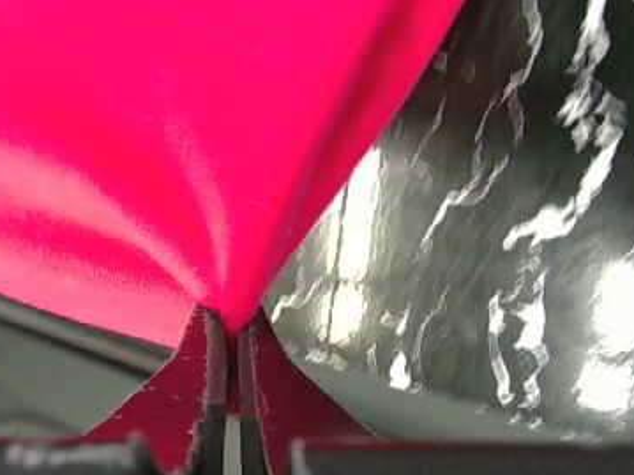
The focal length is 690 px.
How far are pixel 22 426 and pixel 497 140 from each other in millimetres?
317

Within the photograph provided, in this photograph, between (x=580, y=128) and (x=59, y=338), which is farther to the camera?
(x=59, y=338)

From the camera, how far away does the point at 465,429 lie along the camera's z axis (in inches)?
11.19

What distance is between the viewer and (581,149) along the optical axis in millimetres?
240

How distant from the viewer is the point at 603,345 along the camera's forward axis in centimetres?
25.3

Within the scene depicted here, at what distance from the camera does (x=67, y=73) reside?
19.9 cm

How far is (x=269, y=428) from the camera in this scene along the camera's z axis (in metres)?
0.08

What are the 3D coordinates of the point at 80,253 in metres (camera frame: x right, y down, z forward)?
(-0.059, 0.004, 0.168)

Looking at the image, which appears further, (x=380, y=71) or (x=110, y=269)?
(x=380, y=71)

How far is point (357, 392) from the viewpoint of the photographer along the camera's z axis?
30.1cm

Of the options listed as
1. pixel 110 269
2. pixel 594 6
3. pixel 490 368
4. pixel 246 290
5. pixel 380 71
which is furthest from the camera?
pixel 490 368

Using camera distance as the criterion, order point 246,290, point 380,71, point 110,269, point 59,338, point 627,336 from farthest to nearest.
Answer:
point 59,338, point 627,336, point 380,71, point 110,269, point 246,290

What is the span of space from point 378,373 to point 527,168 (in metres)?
0.10

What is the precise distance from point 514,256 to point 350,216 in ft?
0.21

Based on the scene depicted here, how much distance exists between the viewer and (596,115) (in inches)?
9.27

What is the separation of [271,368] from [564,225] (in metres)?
0.17

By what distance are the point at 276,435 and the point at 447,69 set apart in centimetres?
19.5

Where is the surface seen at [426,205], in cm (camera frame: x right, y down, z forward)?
(4.1, -1.2, 26.6)

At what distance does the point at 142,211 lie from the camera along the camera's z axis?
0.529ft

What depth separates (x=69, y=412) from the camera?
379mm

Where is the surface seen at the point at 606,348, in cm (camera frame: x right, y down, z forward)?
(10.1, 3.9, 25.4)

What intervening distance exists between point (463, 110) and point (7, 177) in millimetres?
156

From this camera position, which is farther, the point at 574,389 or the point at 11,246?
the point at 574,389
